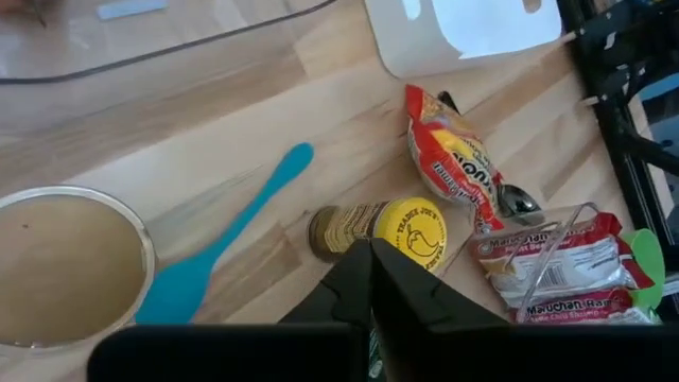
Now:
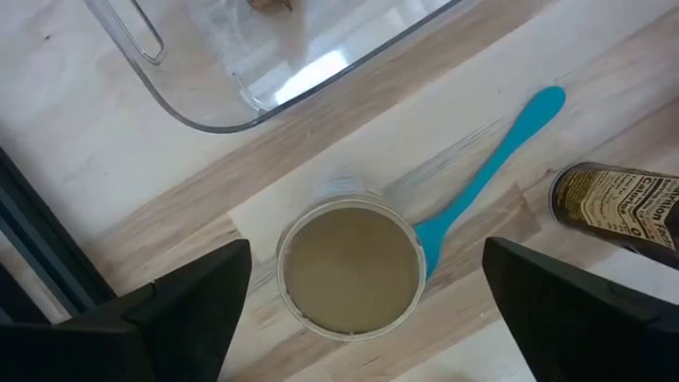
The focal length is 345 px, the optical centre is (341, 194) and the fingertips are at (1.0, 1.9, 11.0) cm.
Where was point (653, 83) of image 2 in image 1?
[374, 150]
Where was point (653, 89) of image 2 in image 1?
[374, 154]
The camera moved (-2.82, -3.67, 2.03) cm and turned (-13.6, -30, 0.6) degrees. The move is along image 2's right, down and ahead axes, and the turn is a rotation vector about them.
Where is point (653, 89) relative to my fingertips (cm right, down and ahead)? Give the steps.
Same point in image 1: (374, 154)
Lens distortion: too large to triangulate
Estimated depth ~ 23.1 cm
Right of the camera ~ 21.1 cm
Down from the camera ~ -7.1 cm
From the fingertips = (right, down, depth) - fingertips = (21.1, -7.1, 23.1) - (1.0, 1.9, 11.0) = (20.1, -9.0, 12.1) cm
Would the fingertips close on that exact spot? no
